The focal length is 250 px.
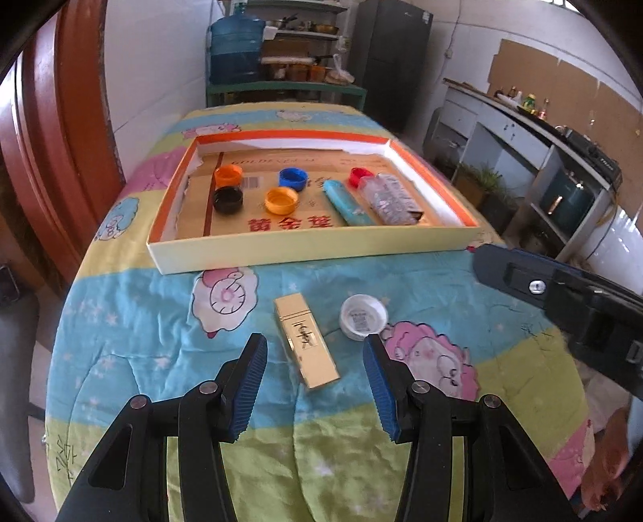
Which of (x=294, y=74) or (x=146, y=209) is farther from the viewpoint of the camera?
(x=294, y=74)

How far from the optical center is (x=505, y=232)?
1025 millimetres

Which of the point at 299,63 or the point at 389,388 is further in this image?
the point at 299,63

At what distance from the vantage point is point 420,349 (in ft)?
0.513

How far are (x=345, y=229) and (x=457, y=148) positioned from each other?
1.652m

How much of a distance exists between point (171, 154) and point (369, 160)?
0.310 metres

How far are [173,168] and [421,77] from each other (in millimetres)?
2544

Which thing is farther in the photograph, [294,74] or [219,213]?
[294,74]

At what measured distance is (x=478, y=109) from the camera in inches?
37.14

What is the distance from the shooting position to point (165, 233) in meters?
0.178

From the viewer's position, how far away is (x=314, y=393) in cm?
13.2

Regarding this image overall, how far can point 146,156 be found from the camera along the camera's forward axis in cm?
31.9

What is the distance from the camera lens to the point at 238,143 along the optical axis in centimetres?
30.4

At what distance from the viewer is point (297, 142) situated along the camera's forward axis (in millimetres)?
326

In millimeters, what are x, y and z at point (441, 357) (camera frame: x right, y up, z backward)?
(89, -58, -154)

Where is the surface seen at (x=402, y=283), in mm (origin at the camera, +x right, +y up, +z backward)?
(68, -7, -192)

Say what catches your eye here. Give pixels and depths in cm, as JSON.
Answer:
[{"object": "gold lighter", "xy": [306, 340], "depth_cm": 13.7}, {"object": "teal lighter", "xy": [346, 202], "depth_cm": 23.0}, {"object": "white cap", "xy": [363, 317], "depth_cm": 16.0}, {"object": "shallow cardboard tray", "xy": [306, 251], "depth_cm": 18.4}]

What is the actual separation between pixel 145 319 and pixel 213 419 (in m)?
0.120
